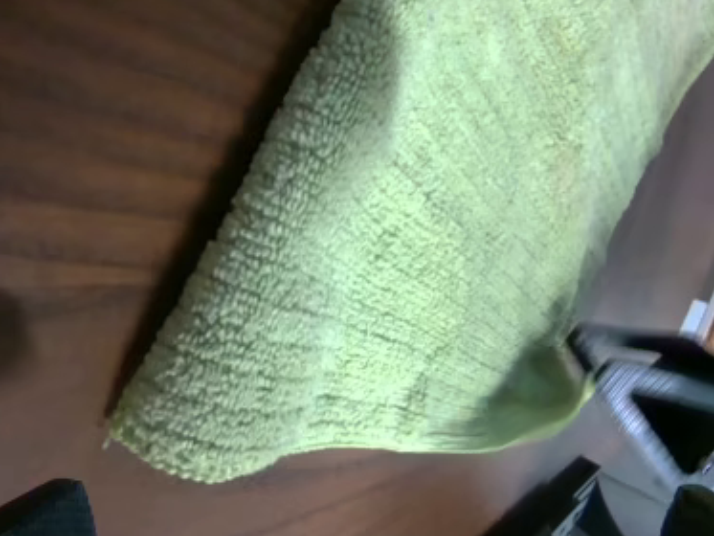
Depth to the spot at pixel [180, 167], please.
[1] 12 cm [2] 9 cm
1
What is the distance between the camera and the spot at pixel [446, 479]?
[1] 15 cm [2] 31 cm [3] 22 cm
2
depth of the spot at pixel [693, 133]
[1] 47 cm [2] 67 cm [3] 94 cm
1
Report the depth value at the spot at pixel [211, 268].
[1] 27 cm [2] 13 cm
2
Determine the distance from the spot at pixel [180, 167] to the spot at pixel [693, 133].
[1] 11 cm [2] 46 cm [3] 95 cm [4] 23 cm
2
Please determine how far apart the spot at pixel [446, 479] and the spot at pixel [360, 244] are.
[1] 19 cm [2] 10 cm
1
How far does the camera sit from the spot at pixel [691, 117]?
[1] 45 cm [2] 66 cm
1
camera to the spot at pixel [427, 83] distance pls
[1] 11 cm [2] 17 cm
2
